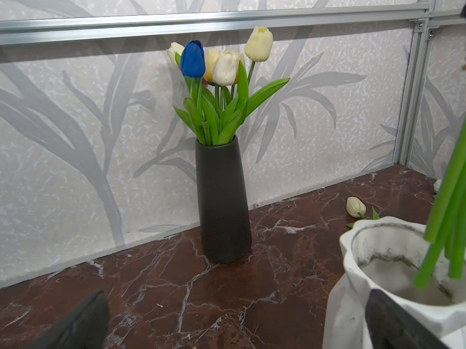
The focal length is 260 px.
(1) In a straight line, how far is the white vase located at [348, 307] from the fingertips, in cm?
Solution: 9.6 centimeters
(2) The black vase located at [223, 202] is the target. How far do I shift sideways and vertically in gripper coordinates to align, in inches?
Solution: left: 0.7 inches; down: 6.6 inches
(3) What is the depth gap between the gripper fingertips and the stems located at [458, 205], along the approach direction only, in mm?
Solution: 28 millimeters
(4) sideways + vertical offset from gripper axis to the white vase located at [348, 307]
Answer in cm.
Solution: right: 6.7 centimeters; down: 5.7 centimeters
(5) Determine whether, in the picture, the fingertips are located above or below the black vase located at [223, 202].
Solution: below
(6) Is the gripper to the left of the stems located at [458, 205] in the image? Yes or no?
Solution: yes
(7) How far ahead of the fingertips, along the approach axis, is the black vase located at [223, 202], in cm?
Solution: 29.4 centimeters
